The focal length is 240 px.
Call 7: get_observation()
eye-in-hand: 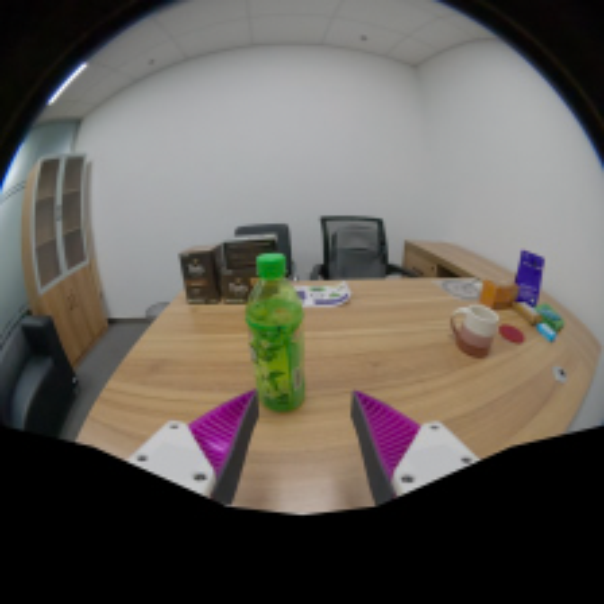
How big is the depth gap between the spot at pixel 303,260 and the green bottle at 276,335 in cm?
155 centimeters.
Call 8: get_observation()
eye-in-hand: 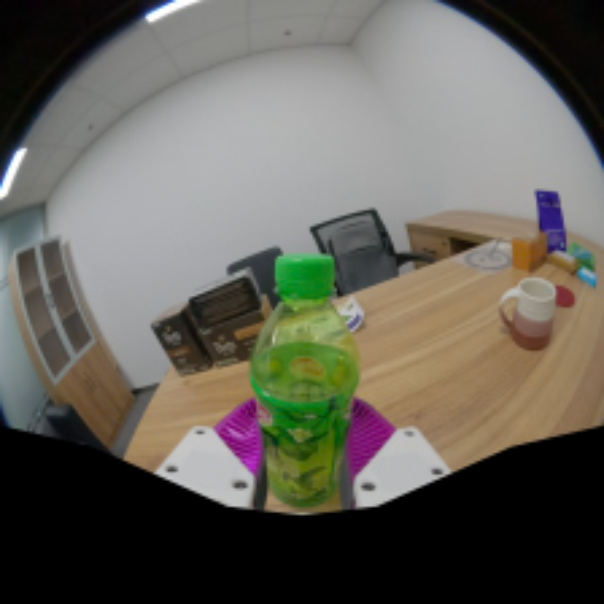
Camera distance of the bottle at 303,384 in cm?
9 centimeters.
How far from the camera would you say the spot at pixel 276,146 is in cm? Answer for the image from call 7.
144 centimeters.
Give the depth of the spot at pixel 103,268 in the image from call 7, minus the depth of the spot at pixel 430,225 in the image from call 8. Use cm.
57 centimeters.
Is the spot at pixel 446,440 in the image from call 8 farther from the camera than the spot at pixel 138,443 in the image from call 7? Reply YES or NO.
NO.
